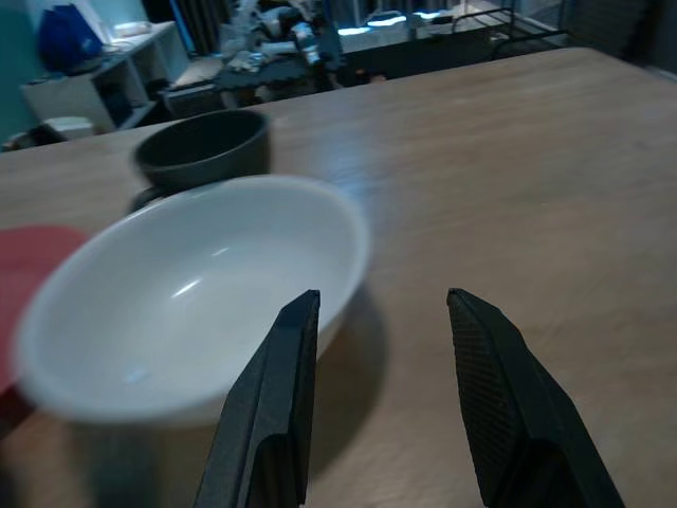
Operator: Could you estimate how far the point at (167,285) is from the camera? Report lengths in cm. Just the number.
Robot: 23.4
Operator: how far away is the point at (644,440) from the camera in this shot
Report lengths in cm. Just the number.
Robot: 14.9
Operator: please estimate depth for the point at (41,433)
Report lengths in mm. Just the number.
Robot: 193
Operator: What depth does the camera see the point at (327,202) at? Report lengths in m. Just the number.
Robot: 0.219
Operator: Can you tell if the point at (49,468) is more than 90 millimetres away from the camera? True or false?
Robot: True
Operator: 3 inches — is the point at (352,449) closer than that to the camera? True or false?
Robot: False
